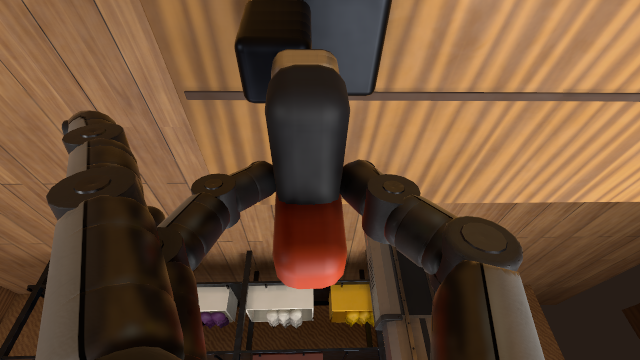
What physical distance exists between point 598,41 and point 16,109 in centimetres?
199.0

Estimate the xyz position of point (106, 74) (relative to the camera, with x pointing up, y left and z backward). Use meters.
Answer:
(0.436, 0.883, -1.265)

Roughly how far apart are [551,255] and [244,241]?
275.1 centimetres

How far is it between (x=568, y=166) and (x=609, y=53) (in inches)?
7.92

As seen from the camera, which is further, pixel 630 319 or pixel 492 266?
pixel 630 319

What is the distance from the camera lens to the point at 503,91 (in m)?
0.363

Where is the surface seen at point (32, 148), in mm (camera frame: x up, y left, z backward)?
(163, 1486, -1581)

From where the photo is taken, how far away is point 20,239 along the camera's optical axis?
231.5 cm

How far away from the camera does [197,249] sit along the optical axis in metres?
0.094

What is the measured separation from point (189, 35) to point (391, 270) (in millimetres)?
815

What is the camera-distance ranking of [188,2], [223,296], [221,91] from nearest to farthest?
[188,2]
[221,91]
[223,296]

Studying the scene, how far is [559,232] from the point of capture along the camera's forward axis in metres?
2.454

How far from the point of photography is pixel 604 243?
2.633m

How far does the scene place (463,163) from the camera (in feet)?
1.521

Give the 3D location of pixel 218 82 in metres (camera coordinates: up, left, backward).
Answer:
(0.110, 0.114, -0.344)

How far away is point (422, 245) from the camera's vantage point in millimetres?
97

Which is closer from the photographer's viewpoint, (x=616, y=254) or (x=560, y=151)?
(x=560, y=151)

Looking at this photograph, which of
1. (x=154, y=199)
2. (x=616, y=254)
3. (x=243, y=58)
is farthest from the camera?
(x=616, y=254)

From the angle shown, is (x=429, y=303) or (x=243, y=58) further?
(x=429, y=303)

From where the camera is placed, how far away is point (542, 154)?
0.452 meters

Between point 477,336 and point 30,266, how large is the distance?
3755mm

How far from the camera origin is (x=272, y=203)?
1.750 feet

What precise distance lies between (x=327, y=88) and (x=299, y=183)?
0.037 meters
